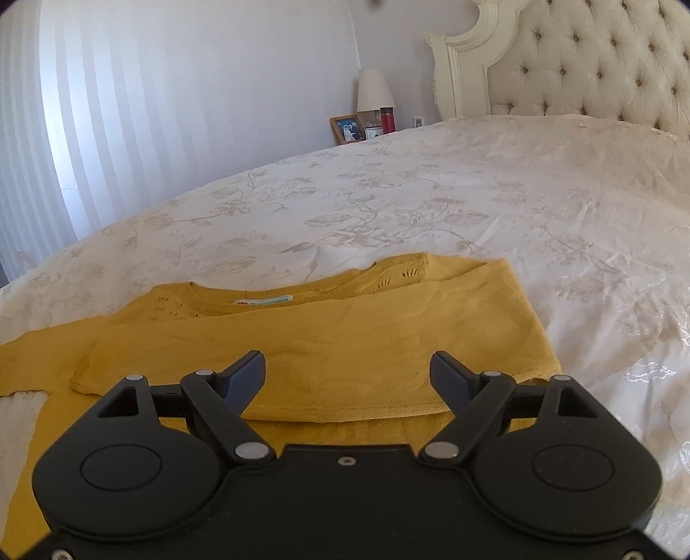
Question: Check: the spot at pixel (300,188) nearer than 100 cm to camera? Return a boolean.
Answer: true

Question: Give the depth of the spot at pixel (328,436) relative to the camera. Round it.
Answer: around 16 cm

Question: What's the distance to the spot at pixel (201,94) from the camera position? Round it.
Answer: around 112 cm

Question: How far away from the viewer does the spot at pixel (423,24) sit? Round it.
Answer: around 116 cm

Question: Would you say the spot at pixel (280,297) is behind the spot at pixel (402,371), depth-wise, from the camera's view? Return a boolean.
Answer: true

Question: What's the distance to the spot at pixel (448,253) from the camera position? Round it.
Answer: around 32 cm

